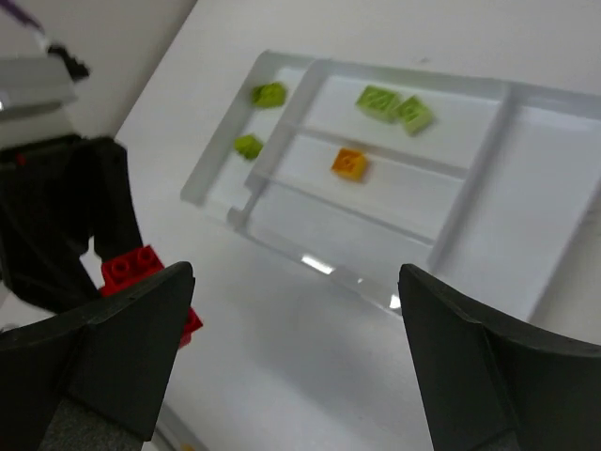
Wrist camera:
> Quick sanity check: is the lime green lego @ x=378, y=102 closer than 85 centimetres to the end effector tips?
Yes.
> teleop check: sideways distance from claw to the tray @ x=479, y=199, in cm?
Right 18.1 centimetres.
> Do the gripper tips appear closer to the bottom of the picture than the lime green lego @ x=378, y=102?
Yes.
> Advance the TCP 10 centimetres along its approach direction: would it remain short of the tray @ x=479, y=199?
Yes.
